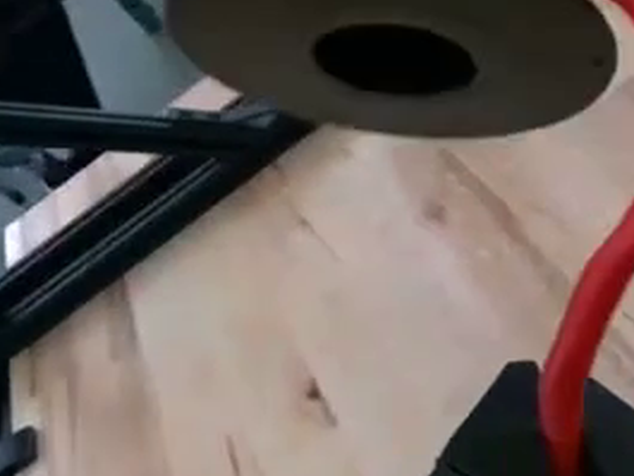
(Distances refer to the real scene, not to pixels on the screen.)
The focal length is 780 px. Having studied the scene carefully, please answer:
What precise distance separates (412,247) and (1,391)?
30.7cm

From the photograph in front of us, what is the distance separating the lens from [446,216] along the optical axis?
421 mm

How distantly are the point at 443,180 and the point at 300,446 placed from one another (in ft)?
0.555

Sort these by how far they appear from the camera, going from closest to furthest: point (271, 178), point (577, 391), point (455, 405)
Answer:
1. point (577, 391)
2. point (455, 405)
3. point (271, 178)

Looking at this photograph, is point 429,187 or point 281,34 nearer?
point 281,34

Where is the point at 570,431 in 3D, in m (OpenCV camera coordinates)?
(0.027, 0.021, 0.079)

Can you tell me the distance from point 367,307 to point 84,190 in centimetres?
34.2

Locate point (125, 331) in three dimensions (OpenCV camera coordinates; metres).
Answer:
(-0.117, 0.060, 0.521)

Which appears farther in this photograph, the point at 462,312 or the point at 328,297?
the point at 328,297

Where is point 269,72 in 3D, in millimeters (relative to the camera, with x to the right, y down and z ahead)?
(-7, -27, 131)

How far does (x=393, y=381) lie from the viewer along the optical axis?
365 mm

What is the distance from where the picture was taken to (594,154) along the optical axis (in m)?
0.386

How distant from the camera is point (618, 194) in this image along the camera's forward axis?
1.181ft

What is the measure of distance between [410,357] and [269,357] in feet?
0.297

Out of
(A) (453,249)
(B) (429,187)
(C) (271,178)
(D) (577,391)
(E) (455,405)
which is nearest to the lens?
(D) (577,391)

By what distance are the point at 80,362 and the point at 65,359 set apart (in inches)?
0.64

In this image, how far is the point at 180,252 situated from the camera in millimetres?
549

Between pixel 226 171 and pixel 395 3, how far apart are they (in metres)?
0.455

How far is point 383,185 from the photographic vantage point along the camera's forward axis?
0.470m

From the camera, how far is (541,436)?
0.079 metres

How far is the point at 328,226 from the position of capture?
474 millimetres

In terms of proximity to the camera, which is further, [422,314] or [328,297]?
[328,297]

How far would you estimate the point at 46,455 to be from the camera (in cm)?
48.2
